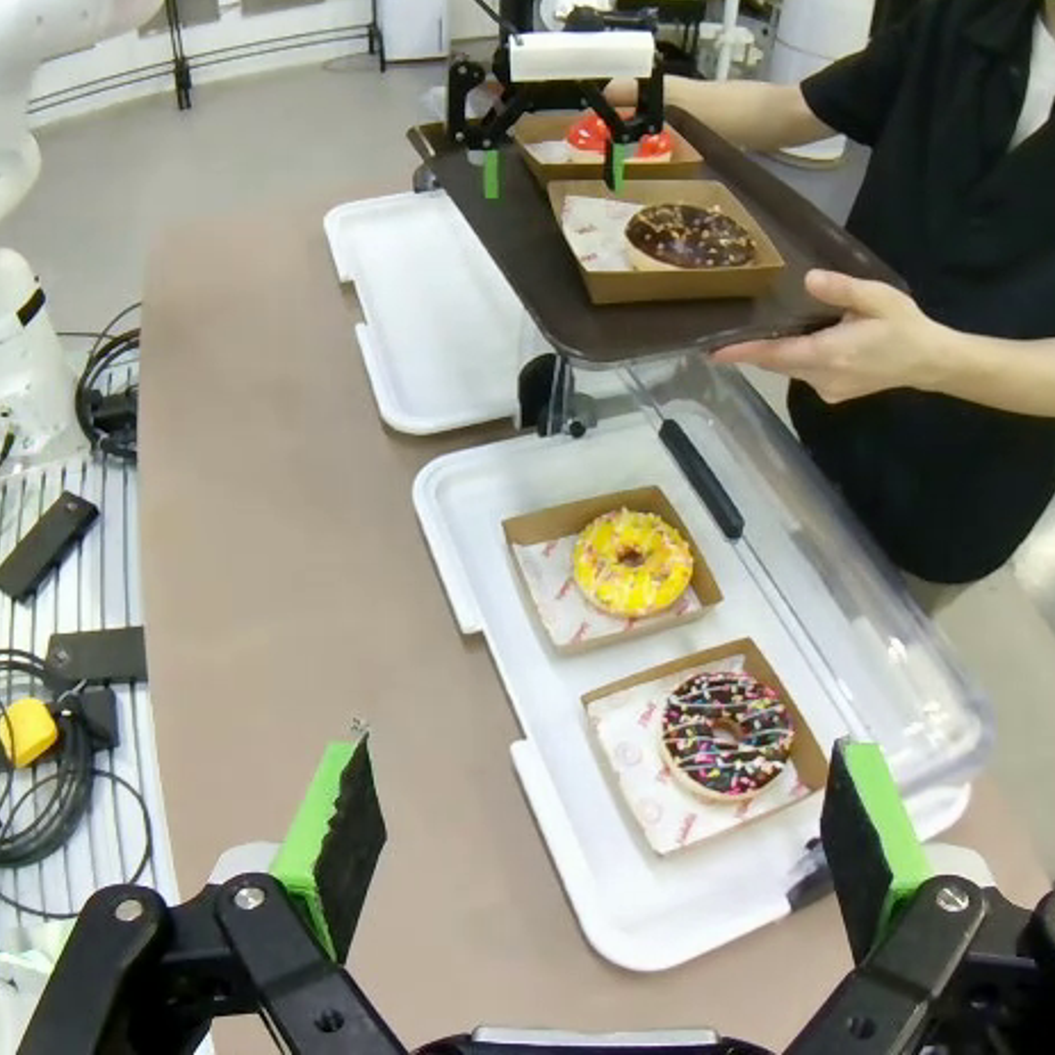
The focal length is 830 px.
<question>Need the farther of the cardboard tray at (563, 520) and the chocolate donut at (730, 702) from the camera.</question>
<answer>the cardboard tray</answer>
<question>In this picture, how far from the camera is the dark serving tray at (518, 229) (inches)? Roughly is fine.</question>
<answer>about 23 inches</answer>
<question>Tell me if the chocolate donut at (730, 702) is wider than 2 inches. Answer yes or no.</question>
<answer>yes</answer>
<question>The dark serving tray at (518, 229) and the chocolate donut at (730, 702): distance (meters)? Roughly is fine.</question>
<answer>about 0.37 meters</answer>
